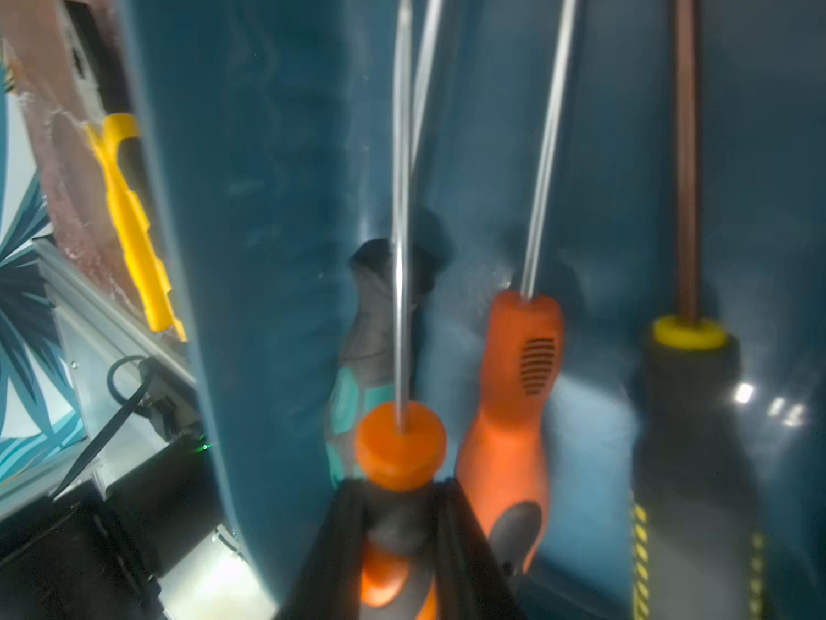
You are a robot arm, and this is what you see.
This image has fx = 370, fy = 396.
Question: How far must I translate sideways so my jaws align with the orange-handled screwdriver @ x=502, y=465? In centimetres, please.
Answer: Right by 3 centimetres

